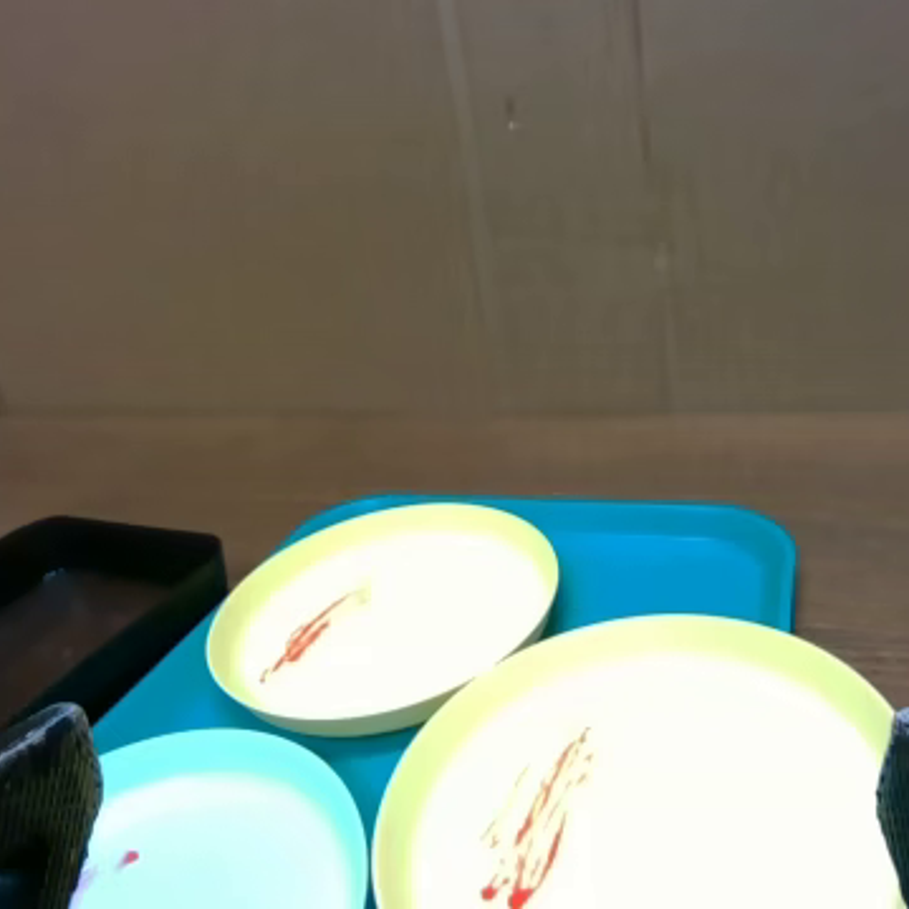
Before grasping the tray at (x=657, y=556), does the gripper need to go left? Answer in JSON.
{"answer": false}
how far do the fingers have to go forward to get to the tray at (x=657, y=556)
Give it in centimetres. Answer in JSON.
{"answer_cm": 31.3}
